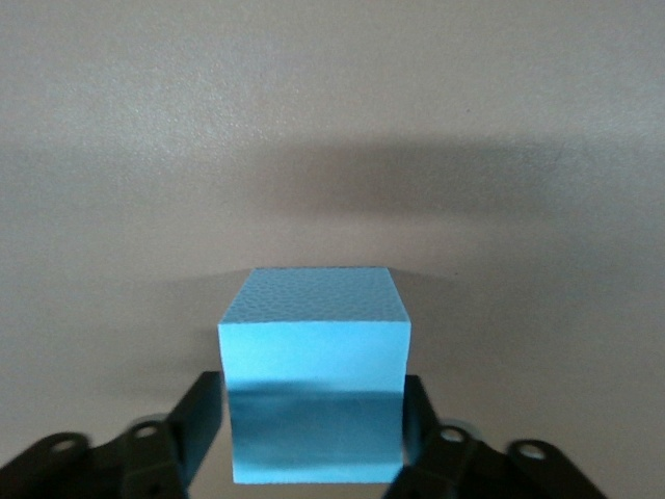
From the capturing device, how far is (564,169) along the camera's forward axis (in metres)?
0.17

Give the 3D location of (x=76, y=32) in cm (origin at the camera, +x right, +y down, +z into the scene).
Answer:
(-9.8, -8.3, 15.0)

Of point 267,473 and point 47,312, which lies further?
point 47,312

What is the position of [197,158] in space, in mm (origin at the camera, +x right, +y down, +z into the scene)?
(-56, -39, 162)

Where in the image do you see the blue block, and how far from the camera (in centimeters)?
(315,374), 12.0 centimeters

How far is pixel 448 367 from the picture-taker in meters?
0.19

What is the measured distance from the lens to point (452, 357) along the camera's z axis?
186mm

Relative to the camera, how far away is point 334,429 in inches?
5.08

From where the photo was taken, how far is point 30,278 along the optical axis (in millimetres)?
173

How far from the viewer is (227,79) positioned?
0.15 metres

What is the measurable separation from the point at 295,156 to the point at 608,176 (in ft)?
0.43

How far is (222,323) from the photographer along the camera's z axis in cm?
11.5

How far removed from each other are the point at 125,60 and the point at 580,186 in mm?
190

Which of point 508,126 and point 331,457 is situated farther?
point 508,126

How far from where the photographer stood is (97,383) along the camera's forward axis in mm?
186

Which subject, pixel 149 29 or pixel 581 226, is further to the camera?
pixel 581 226

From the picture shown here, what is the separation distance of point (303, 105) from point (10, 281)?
147 mm

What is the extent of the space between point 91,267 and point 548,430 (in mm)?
226
